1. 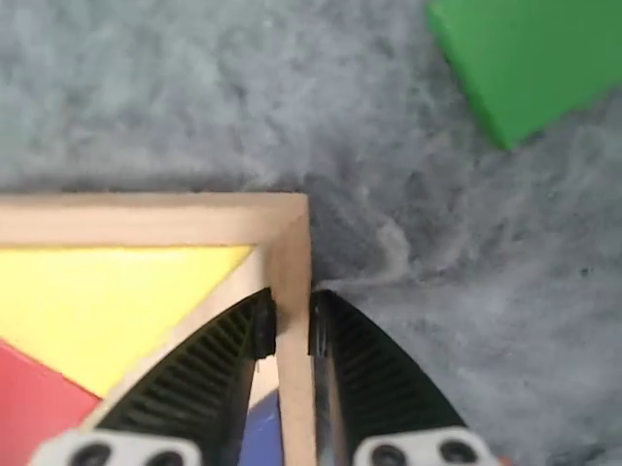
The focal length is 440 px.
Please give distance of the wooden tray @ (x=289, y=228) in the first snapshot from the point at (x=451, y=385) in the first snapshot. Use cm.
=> around 7.7 cm
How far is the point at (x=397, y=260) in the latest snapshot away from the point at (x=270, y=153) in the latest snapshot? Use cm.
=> around 4.5 cm
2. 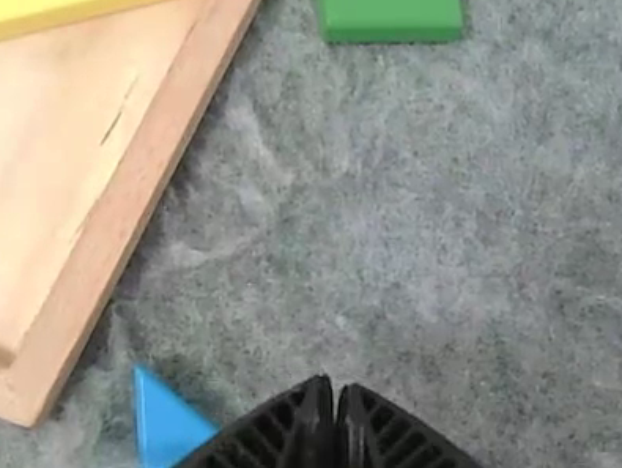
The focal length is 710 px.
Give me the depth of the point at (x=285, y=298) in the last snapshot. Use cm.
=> around 17.2 cm
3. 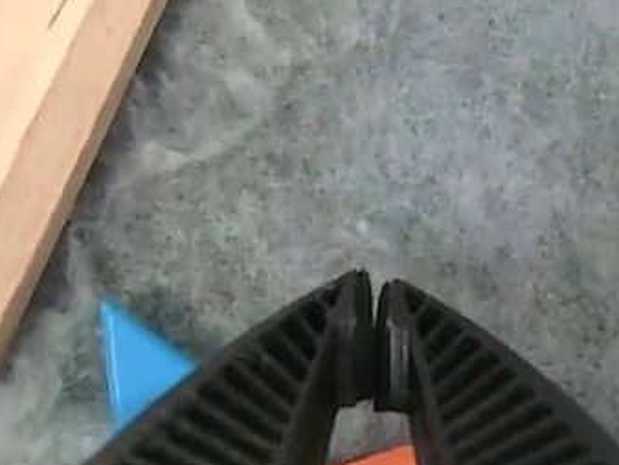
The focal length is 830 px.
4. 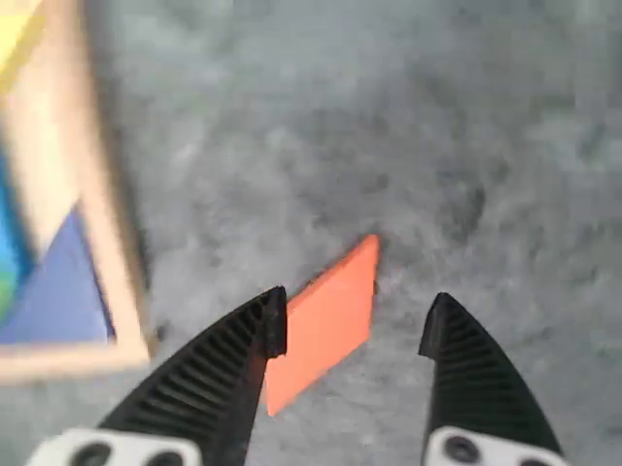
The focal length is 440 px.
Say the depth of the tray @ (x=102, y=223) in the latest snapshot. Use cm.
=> around 15.0 cm
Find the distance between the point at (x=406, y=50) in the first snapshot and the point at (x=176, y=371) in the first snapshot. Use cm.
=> around 8.6 cm
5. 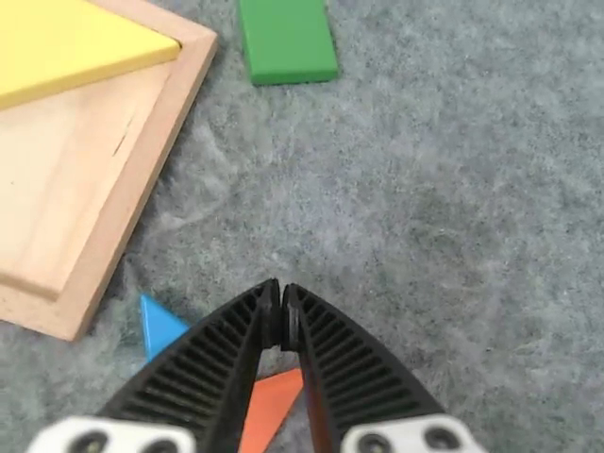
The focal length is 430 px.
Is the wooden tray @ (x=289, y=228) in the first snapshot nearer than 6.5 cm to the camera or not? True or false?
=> false
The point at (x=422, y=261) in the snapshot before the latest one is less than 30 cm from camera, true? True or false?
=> true
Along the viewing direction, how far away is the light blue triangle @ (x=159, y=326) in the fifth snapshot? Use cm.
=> around 13.8 cm
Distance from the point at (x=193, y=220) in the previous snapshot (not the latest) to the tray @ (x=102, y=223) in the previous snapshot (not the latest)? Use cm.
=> around 3.0 cm
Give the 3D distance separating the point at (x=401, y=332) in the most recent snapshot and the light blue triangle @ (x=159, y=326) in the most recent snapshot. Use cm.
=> around 8.8 cm
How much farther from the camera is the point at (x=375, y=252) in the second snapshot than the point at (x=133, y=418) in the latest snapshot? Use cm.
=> 9.9 cm
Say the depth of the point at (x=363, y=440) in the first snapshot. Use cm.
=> around 7.6 cm
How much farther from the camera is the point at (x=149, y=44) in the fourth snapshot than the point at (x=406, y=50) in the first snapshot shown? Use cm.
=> 3.5 cm
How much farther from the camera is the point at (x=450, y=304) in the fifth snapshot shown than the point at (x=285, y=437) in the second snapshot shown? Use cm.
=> 5.6 cm
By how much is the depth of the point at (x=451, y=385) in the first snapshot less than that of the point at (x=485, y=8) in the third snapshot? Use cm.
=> 2.8 cm
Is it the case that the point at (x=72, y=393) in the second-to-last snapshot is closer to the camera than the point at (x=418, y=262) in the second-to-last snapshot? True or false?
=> false
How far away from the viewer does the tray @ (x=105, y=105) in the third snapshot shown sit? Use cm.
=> around 15.3 cm
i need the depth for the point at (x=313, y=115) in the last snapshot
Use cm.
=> around 17.6 cm
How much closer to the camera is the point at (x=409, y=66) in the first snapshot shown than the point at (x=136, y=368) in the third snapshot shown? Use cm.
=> 4.4 cm
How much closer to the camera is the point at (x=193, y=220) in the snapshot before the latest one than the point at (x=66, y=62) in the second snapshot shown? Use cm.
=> 2.3 cm
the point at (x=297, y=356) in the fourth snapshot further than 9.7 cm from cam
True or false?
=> true
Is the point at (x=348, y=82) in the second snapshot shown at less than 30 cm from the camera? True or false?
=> true
